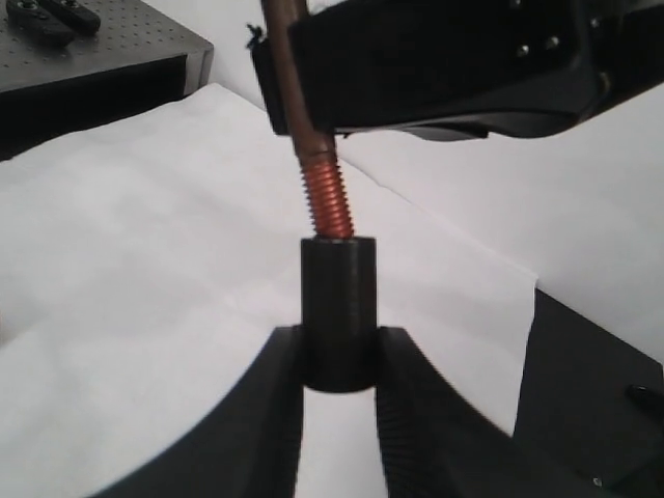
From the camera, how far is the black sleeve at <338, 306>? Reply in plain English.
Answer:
Around 11.7 centimetres.
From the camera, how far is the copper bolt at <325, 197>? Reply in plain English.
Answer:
Around 12.5 centimetres.
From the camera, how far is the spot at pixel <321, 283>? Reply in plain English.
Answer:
Around 11.8 centimetres.
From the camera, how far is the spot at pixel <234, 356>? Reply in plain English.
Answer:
Around 47.6 centimetres.
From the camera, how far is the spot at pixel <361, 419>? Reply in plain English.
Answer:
Around 47.2 centimetres.
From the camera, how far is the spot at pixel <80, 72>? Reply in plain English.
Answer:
Around 64.9 centimetres.
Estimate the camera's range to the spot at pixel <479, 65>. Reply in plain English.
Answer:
About 11.7 centimetres.
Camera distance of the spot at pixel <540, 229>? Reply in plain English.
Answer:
About 73.0 centimetres.
